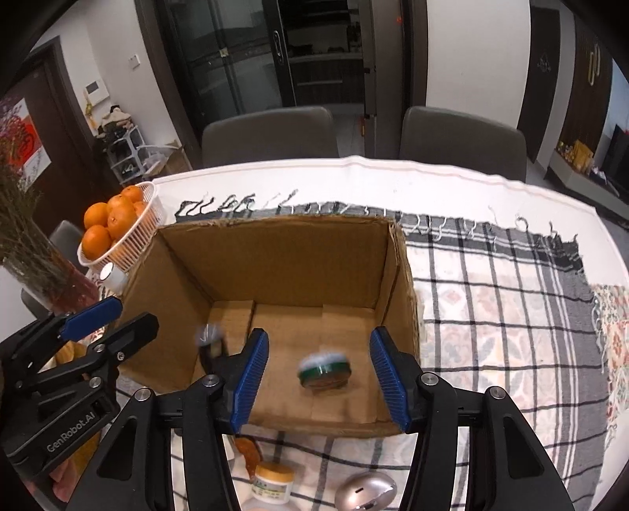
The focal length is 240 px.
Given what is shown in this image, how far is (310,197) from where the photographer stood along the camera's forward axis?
431 millimetres

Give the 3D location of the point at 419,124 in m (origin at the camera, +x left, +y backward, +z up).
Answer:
(-0.238, -0.461, 0.345)

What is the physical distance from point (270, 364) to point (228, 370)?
0.194 metres

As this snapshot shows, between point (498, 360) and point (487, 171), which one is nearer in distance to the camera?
point (498, 360)

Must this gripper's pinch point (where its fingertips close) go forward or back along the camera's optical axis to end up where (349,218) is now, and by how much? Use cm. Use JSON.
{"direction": "forward", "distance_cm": 4.9}

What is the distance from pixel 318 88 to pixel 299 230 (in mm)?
3229

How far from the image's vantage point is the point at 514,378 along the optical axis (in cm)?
20.5

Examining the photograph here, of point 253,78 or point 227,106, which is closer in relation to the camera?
point 253,78

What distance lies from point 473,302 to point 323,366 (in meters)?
0.222

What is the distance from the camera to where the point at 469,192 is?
0.403 m

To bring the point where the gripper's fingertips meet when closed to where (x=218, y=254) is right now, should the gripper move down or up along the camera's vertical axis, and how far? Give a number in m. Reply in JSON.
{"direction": "up", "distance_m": 0.053}

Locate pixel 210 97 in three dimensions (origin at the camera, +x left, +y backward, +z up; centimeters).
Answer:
(69.1, -114.5, 111.3)

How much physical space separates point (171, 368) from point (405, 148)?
0.613 meters

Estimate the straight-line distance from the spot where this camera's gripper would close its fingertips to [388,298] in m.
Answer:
0.099

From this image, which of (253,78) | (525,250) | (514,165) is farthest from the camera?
(253,78)

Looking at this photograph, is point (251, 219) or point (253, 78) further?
point (253, 78)

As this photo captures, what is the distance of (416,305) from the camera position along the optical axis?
13.0 cm

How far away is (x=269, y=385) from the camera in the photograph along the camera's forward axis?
0.249 meters

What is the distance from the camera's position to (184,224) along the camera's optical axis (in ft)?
0.659

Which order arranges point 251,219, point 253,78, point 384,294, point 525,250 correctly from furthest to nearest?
point 253,78
point 525,250
point 384,294
point 251,219

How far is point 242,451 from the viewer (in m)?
0.198

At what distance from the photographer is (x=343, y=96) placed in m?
2.499

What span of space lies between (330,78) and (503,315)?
322.5 cm

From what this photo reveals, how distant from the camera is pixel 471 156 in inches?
18.13

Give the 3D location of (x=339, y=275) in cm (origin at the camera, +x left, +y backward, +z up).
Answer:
(-2.1, -23.5, -0.4)

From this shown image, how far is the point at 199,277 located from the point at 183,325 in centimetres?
6.1

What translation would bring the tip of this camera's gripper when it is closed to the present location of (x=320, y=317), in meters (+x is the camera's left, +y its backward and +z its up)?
(-0.002, -0.159, -0.020)
